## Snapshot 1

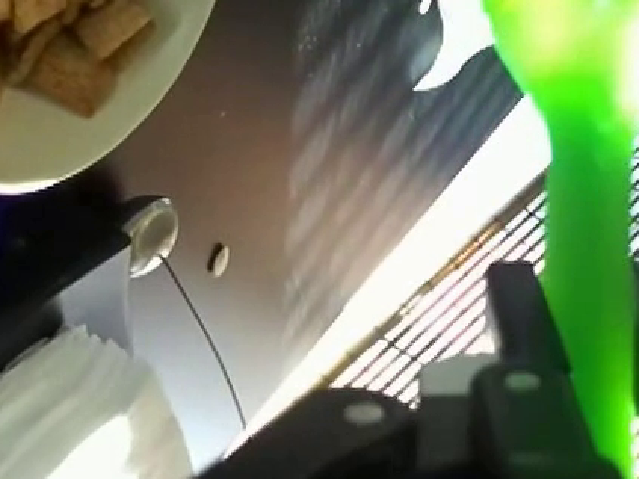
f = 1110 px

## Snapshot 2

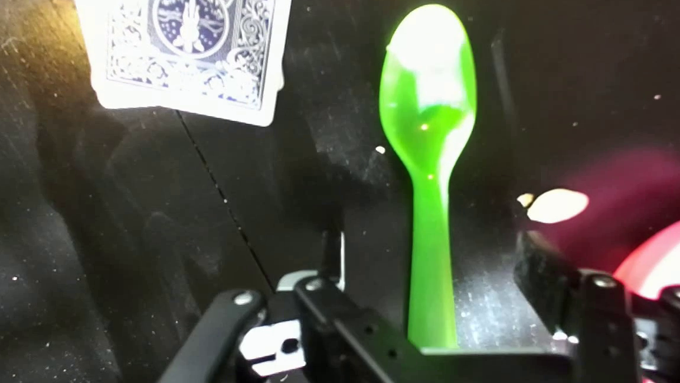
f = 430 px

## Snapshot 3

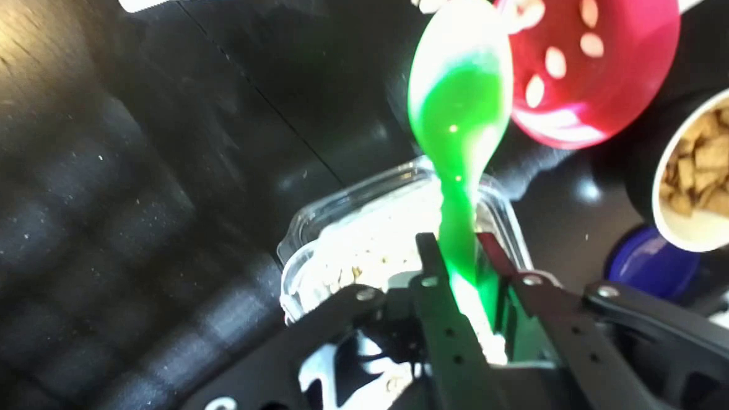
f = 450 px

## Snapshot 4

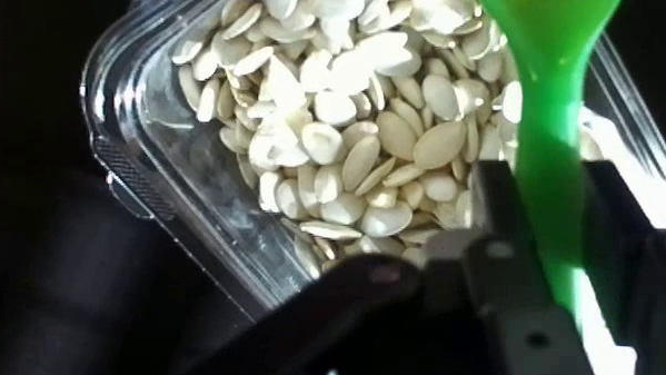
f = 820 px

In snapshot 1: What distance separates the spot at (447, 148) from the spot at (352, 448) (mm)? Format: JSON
{"result_mm": 745}
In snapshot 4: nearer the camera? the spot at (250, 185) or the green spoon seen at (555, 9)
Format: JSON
{"result": "green spoon seen at (555, 9)"}
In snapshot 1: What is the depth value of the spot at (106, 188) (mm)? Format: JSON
{"result_mm": 464}
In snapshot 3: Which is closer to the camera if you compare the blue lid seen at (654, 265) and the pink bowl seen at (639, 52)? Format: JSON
{"result": "pink bowl"}
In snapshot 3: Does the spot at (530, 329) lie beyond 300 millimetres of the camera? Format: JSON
{"result": false}
